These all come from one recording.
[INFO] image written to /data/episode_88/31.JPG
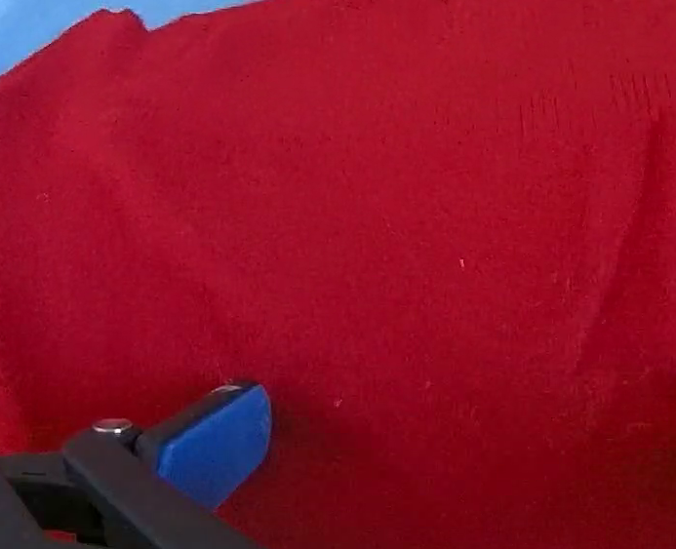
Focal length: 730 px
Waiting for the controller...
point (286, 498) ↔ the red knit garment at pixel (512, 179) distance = 9.2 cm
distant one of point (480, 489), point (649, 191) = point (649, 191)
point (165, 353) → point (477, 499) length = 7.1 cm
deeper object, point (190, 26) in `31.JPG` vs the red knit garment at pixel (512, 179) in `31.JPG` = point (190, 26) in `31.JPG`
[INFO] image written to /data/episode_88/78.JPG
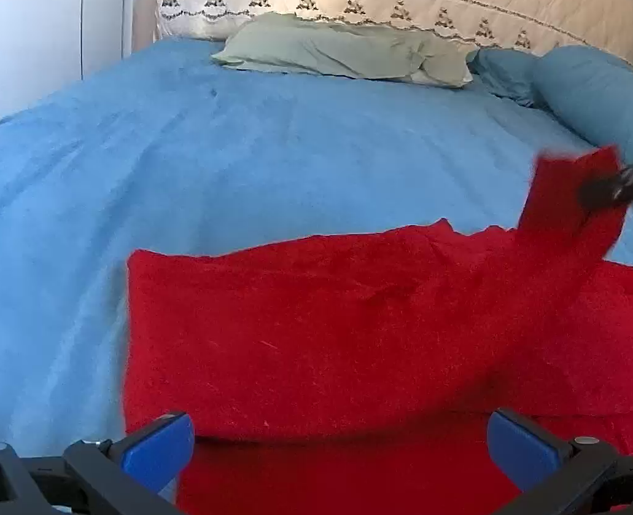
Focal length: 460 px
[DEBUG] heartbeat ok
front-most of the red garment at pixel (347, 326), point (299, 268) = the red garment at pixel (347, 326)
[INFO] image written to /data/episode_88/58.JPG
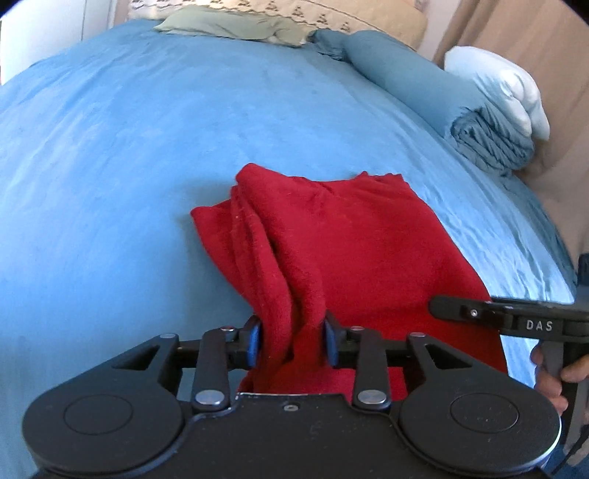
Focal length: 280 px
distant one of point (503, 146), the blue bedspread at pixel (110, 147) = point (503, 146)
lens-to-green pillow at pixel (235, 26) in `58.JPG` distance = 83.1 cm
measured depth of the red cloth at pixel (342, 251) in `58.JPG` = 19.5 cm
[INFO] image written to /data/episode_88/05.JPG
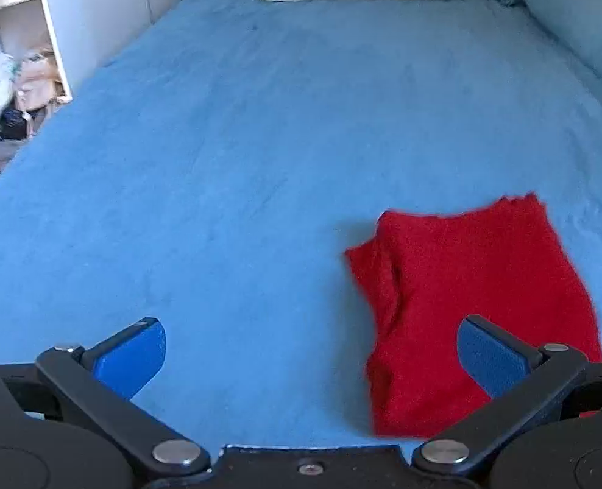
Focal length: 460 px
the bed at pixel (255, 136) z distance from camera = 66.0 cm
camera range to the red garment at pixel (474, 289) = 42.6 cm
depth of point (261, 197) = 55.1 cm
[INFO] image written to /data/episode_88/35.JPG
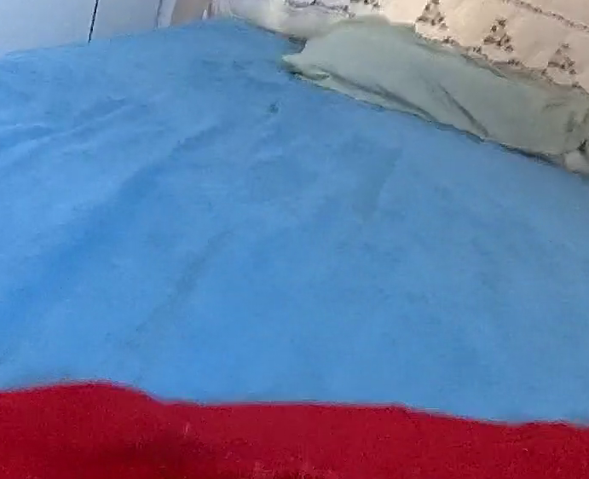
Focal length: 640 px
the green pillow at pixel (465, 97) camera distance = 102.5 cm
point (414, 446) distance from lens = 23.1 cm
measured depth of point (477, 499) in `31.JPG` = 12.4 cm
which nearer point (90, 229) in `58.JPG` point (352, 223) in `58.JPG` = point (90, 229) in `58.JPG`
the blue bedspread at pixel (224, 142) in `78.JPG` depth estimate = 53.8 cm
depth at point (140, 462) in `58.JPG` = 3.5 cm
